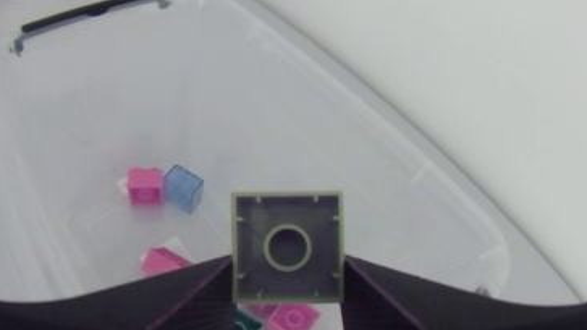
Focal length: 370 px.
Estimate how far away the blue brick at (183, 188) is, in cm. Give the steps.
Physical size ≈ 3.6 cm
Edge pixels: (166, 178), (201, 198)
Size in the image = sqrt((201 - 166)^2 + (198 - 178)^2) = 40 px
Depth = focal length * physical size / size in the image = 370 * 3.6 / 40 = 33.3 cm
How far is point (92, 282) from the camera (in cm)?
26.2
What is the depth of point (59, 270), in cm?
25.8
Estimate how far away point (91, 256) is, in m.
0.28
